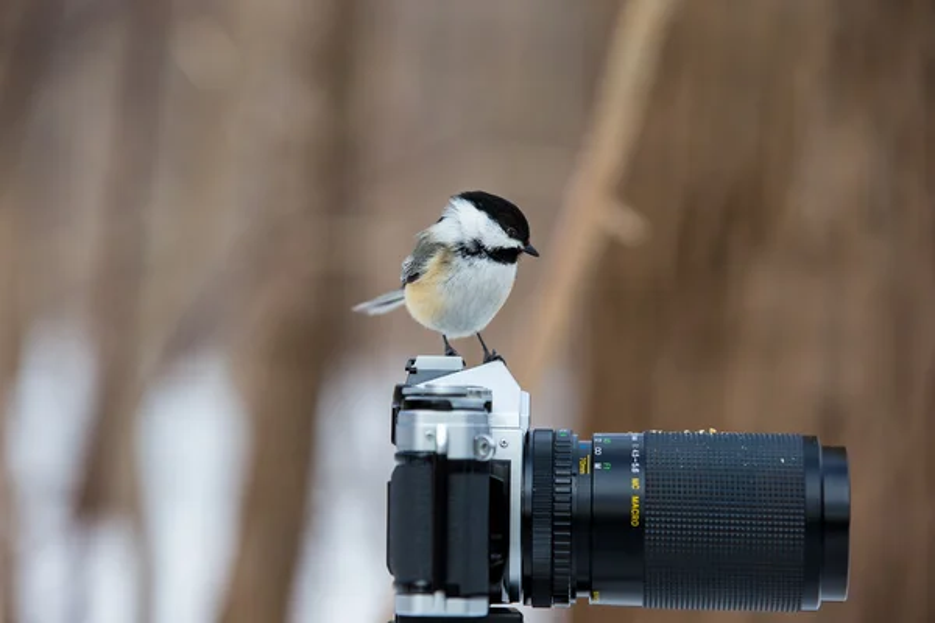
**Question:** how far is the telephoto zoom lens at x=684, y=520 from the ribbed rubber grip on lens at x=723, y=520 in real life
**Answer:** 13 millimeters

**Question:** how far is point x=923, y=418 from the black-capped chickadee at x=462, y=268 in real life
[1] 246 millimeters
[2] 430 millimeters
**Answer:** [1]

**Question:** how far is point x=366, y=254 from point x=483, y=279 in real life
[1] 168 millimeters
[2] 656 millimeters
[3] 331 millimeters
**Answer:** [1]

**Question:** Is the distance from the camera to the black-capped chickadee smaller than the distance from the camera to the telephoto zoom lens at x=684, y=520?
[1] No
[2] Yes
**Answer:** [1]

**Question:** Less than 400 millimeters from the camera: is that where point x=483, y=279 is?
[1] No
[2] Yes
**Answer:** [1]

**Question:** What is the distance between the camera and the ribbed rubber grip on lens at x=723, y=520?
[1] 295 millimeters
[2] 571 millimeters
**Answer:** [2]

